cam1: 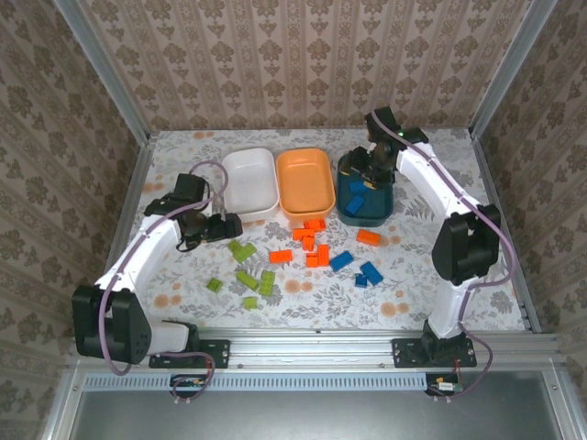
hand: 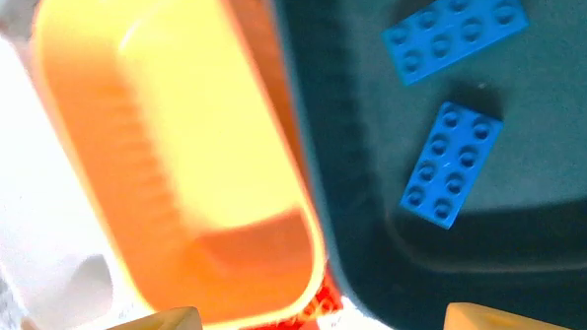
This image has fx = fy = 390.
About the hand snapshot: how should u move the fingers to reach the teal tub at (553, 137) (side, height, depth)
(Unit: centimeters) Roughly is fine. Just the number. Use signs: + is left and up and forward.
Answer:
(-12, +0, +12)
